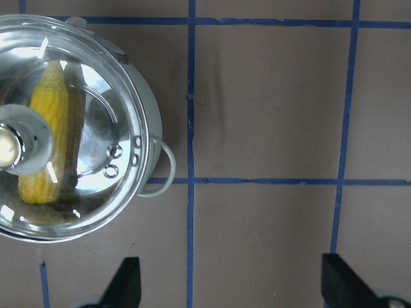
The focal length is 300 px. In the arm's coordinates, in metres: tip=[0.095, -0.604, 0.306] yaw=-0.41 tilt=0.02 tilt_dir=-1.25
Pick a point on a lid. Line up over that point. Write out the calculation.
Lid: at (97, 128)
Spot straight below the gripper: (213, 167)
Gap right in the image: about -0.154 m
Gap up in the image: about 0.067 m
Image right, in the arm's axes = (cos(yaw), sin(yaw)) = (cos(-0.41), sin(-0.41)) = (0.917, -0.399)
Image up, in the arm's axes = (-sin(yaw), cos(yaw)) = (0.399, 0.917)
Move = gap right * image right + gap up * image up = -0.154 * (0.917, -0.399) + 0.067 * (0.399, 0.917) = (-0.114, 0.123) m
Target = tip + move = (0.095, -0.604) + (-0.114, 0.123) = (-0.019, -0.481) m
Length of the move = sqrt((-0.114)^2 + 0.123^2) = 0.168 m
Lined up before the move (within 0.02 m)? 0.168 >= 0.02, so no
